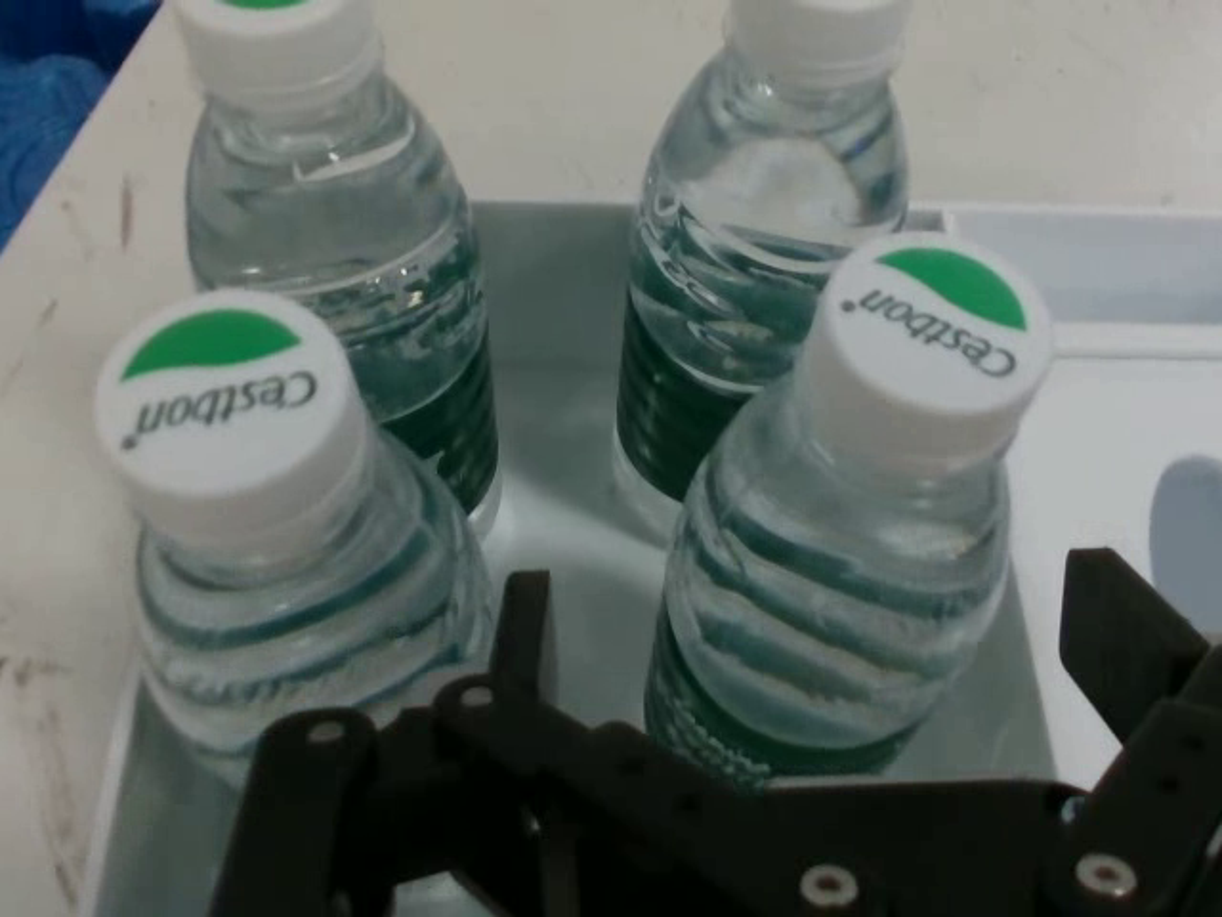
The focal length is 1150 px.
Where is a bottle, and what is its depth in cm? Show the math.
Location: (837, 568)
Edges: (705, 463), (1007, 564)
Apparent size = sqrt((1007 - 705)**2 + (564 - 463)**2) = 318 px
Actual size ~ 5.3 cm
Depth = focal length * actual size / apparent size = 1150 * 5.3 / 318 = 19.2 cm
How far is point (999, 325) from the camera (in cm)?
15.9
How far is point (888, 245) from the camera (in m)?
0.166
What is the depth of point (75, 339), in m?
0.389
